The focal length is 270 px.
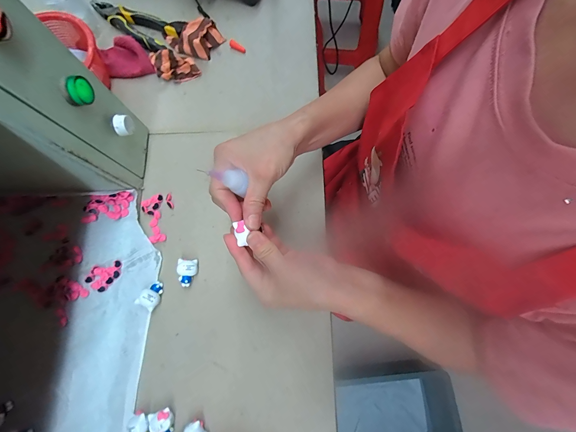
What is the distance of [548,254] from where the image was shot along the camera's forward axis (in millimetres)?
151

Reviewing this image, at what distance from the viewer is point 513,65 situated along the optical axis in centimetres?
16.0

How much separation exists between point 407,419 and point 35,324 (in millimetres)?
1102

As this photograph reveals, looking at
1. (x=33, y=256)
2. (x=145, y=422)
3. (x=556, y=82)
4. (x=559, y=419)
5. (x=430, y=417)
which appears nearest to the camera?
(x=556, y=82)

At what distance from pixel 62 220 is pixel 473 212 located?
0.482 m

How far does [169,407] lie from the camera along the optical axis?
0.318 meters

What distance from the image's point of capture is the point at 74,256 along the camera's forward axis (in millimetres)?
355

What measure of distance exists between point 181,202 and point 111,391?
0.248 m

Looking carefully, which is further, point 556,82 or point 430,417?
point 430,417

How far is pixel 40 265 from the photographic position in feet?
1.160

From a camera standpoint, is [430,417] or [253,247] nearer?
[253,247]

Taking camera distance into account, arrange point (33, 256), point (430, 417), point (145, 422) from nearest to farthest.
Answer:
point (145, 422) → point (33, 256) → point (430, 417)

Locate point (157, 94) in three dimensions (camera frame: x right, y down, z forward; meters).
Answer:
(-0.218, -0.204, 0.446)

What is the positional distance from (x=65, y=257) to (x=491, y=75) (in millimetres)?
487

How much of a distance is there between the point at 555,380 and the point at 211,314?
0.341m

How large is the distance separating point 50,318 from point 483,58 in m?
0.513

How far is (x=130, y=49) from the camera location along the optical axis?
451mm

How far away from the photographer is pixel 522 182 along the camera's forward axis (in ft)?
0.525

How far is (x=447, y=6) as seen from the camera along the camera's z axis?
20.7 centimetres

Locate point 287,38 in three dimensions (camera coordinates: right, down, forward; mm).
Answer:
(-1, -317, 475)

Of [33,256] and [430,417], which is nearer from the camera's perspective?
[33,256]

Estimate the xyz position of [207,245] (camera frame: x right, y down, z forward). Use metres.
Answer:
(-0.116, 0.043, 0.383)

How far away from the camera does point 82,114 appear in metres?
0.293
